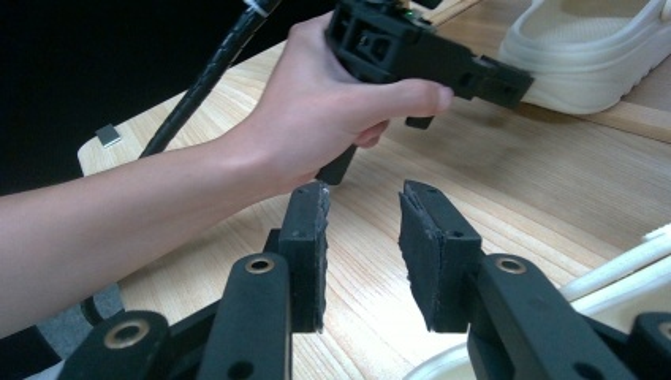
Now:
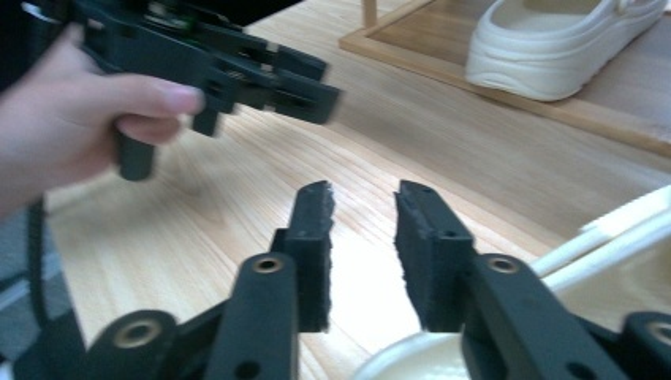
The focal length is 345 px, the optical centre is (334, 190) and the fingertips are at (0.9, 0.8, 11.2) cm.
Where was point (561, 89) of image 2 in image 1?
[598, 102]
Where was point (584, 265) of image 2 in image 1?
[649, 275]
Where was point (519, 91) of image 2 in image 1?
[552, 105]
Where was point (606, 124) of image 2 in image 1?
[663, 127]
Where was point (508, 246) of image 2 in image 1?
[557, 256]
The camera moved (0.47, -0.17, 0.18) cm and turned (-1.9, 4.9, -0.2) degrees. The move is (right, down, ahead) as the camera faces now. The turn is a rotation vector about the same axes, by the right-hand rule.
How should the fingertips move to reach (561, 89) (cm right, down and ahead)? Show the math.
Match in image 1: (598, 102)
Lens distortion: small
Without the rotation = (598, 102) rotated by (1.9, -4.9, 0.2) degrees = (556, 96)
Shift in y = 96 - 89 = 7 px, too small to triangulate
Estimated depth: about 24.2 cm
Right of the camera: about 16.1 cm
Down from the camera: about -7.2 cm
Offset = (right, down, depth) - fingertips = (16.1, -7.2, 24.2) - (0.9, 0.8, 11.2) = (15.2, -8.0, 13.0) cm
Is that point where the fingertips would close? no
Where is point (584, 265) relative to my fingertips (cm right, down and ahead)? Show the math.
Match in image 1: (649, 275)
Lens distortion: small, but the point shifts too little to triangulate reliably
Estimated depth: about 10.7 cm
Right of the camera = (x - centre x) * depth / focal length = (584 - 334) * 10.7 / 345 = 7.8 cm
Down from the camera = (y - centre y) * depth / focal length = (265 - 190) * 10.7 / 345 = 2.3 cm
Offset = (right, down, depth) - fingertips = (7.8, 2.3, 10.7) - (0.9, 0.8, 11.2) = (6.9, 1.5, -0.5) cm
Is that point where the fingertips would close? no
